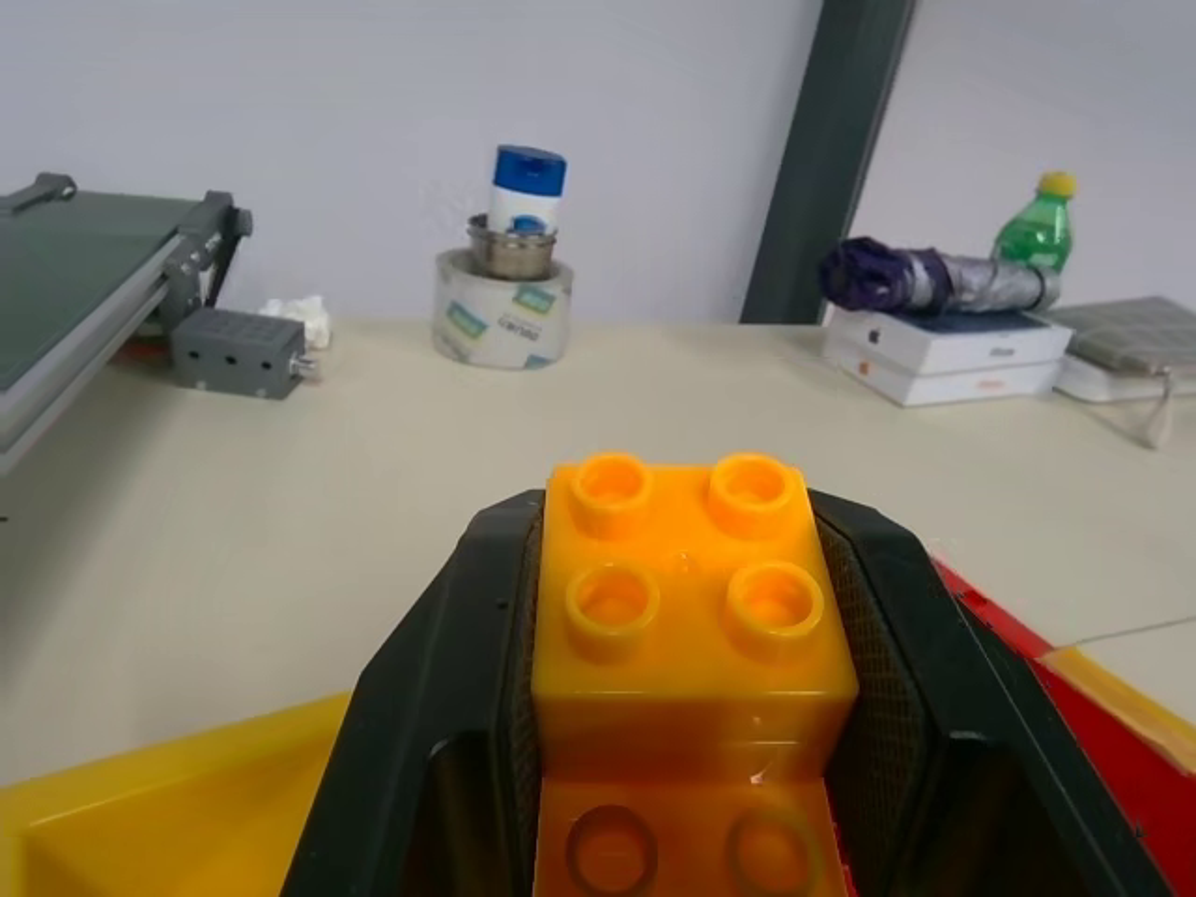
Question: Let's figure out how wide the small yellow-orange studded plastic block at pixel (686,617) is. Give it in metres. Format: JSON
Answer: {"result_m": 0.030}

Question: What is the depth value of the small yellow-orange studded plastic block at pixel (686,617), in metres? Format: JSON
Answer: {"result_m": 0.074}

